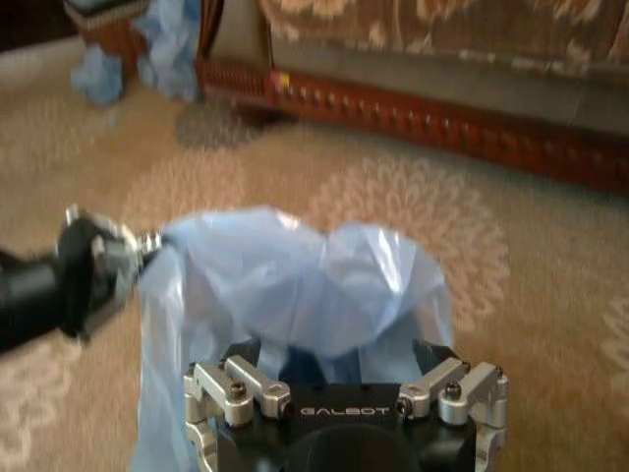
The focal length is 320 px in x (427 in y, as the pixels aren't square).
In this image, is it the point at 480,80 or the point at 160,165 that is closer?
the point at 480,80

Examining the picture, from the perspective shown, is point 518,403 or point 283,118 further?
point 283,118

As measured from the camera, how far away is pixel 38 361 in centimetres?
59.6

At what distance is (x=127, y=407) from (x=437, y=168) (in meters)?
0.780

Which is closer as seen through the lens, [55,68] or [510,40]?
[510,40]

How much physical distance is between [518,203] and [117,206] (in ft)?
3.252

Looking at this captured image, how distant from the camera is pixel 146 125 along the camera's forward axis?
3.434ft

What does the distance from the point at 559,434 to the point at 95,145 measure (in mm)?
1262

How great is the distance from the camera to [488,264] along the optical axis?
65.1 cm

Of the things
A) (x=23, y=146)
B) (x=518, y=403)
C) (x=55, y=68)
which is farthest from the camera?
(x=55, y=68)

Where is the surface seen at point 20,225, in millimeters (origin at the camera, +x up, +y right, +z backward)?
(32, -757, -807)

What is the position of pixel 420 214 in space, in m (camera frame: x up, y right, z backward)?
(0.048, 0.239, -0.742)

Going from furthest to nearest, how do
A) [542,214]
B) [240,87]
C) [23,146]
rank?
[23,146] > [240,87] > [542,214]

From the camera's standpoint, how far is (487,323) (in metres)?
0.580

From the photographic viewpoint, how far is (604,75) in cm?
48.2

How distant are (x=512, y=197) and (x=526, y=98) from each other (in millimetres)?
195

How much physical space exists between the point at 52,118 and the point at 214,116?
1.929 ft

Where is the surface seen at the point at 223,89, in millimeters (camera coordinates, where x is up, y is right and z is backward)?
(328, -270, -915)

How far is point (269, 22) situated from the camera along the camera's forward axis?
70.6cm

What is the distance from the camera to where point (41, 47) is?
151.1 cm

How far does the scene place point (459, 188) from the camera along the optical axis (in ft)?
2.553

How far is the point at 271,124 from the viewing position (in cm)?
99.9

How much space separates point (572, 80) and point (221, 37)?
31.00 inches
